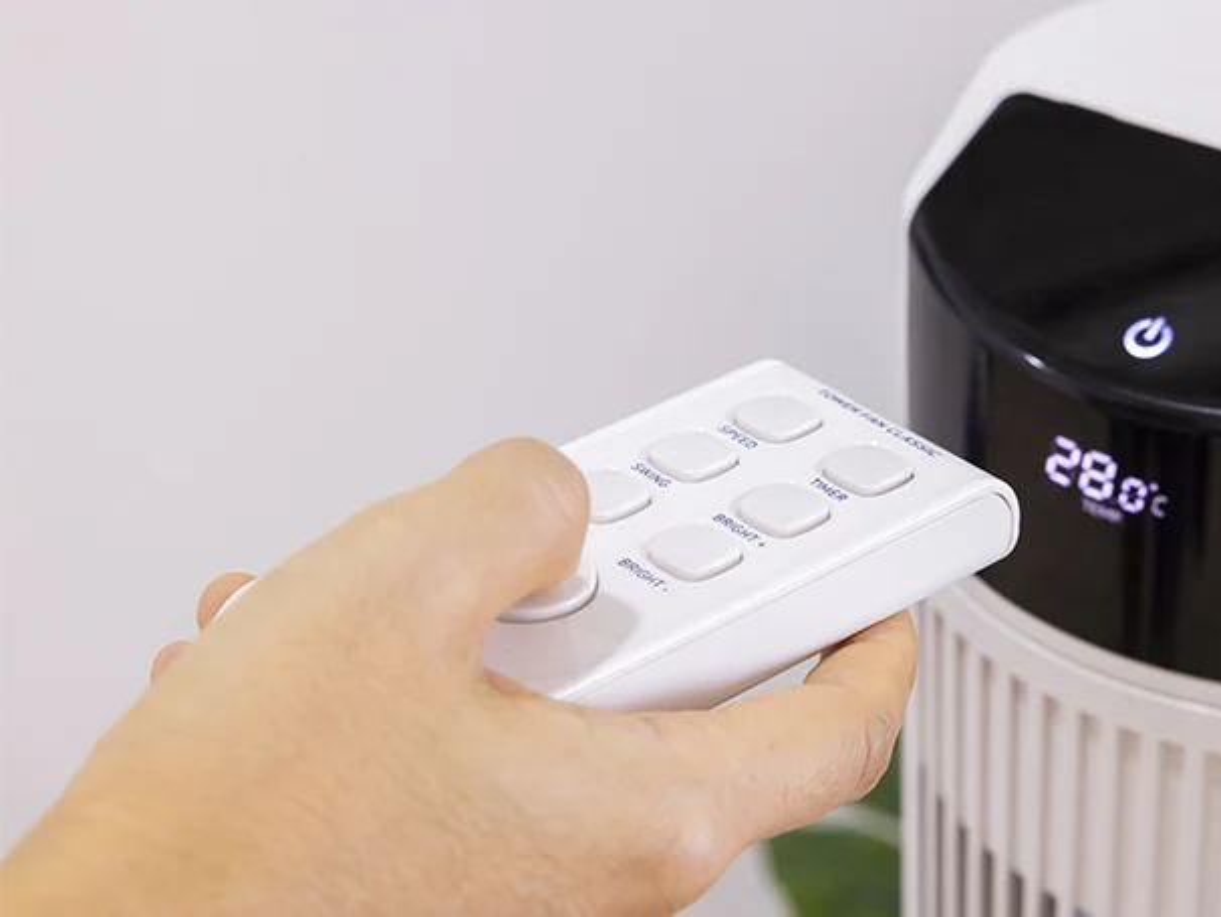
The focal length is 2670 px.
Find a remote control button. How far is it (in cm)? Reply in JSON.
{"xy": [557, 599], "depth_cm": 40.3}
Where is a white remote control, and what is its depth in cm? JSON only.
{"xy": [744, 543], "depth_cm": 42.1}
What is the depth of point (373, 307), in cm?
57.3
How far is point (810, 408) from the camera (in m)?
0.45
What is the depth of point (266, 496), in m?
0.58
